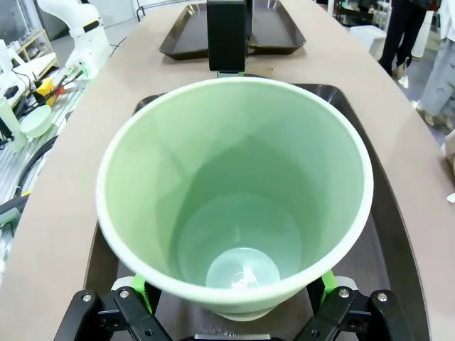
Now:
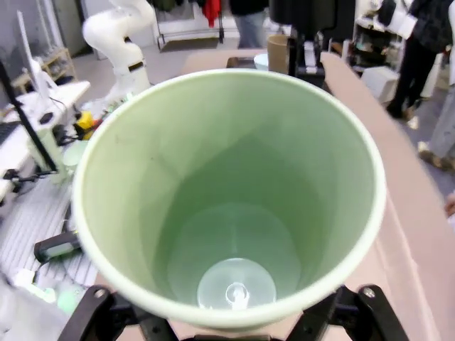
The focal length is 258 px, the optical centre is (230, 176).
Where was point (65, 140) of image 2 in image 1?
[26, 110]
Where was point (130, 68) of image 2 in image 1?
[85, 28]
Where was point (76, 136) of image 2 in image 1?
[36, 103]
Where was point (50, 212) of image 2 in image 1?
[8, 181]
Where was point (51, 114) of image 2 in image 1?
[16, 88]
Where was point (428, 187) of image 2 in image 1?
[416, 117]
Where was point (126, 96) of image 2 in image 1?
[85, 58]
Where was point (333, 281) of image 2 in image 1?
on the gripper
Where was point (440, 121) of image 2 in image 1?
[431, 78]
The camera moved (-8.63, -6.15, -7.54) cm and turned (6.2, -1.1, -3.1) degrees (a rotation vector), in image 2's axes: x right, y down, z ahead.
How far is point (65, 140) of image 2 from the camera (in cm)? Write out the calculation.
Match in image 1: (26, 110)
Lens distortion: too large to triangulate
Depth ≈ 75.9 cm
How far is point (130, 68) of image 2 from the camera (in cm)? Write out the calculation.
Match in image 1: (85, 28)
Lens distortion: too large to triangulate
Depth ≈ 76.0 cm
